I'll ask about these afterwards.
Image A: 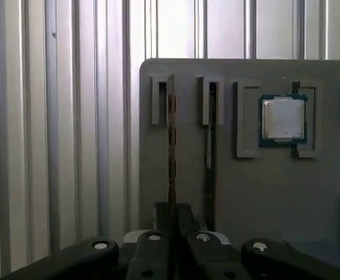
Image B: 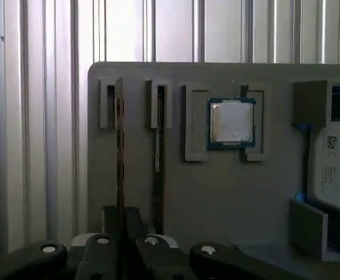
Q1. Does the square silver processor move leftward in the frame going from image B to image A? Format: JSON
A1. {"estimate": "no"}

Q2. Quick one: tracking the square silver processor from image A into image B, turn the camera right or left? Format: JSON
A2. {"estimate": "left"}

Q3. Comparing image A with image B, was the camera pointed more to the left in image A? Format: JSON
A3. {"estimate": "yes"}

